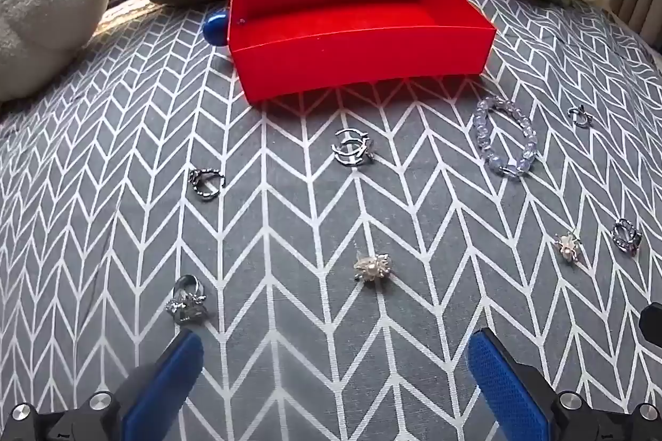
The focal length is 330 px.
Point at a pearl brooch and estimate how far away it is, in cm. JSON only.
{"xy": [372, 267], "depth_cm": 16.0}
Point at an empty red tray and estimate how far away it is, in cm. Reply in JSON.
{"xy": [359, 41], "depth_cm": 19.5}
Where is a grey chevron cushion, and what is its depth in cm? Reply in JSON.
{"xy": [278, 391], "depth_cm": 14.8}
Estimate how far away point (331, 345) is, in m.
0.156
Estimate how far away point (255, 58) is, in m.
0.194
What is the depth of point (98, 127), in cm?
24.4
